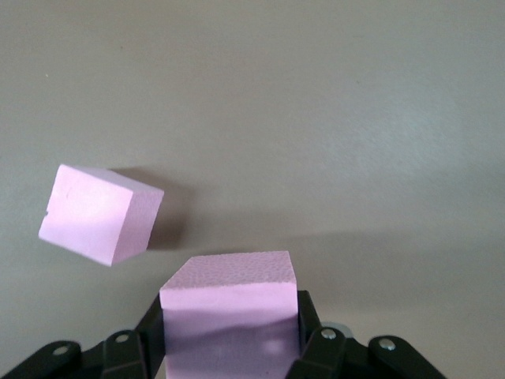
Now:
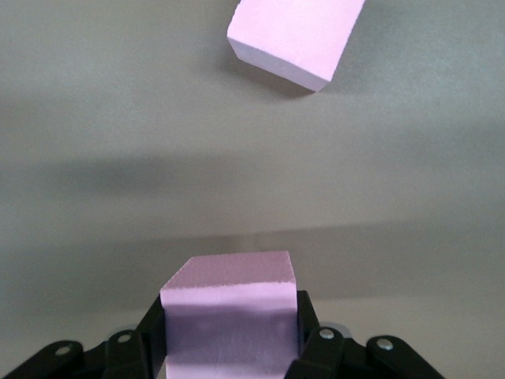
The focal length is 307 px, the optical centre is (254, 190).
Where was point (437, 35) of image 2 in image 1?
[230, 202]
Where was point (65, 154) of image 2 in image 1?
out of view
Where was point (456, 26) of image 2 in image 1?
[242, 195]
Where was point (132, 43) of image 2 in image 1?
[12, 219]
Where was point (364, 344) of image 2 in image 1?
on the gripper
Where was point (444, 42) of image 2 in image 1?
[236, 206]
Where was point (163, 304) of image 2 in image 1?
on the gripper
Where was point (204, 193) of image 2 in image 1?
[68, 331]
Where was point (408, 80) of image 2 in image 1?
[214, 236]
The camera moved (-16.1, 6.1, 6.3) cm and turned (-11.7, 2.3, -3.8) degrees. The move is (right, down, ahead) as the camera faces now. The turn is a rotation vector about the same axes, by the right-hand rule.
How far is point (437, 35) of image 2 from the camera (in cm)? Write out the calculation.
In image 1: (230, 202)
Lens distortion: small
Corrected for the turn = (230, 202) rotated by (11.7, -2.3, 3.8) degrees = (218, 137)
Disparity in x = 218 − 437 = -219 px
Pixels from centre = 218 − 254 = -36 px
Depth = (focal length × move right − pixels from centre × move ahead) ÷ disparity = (307 × (-16.1) − (-36) × 6.3) ÷ (-219) = (-4942.7 − (-226.8)) ÷ (-219) = -4715.9 ÷ (-219) = 21.5 cm
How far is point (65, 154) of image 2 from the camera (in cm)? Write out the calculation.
In image 1: out of view, so can't triangulate
Depth by eye ≈ 24.7 cm
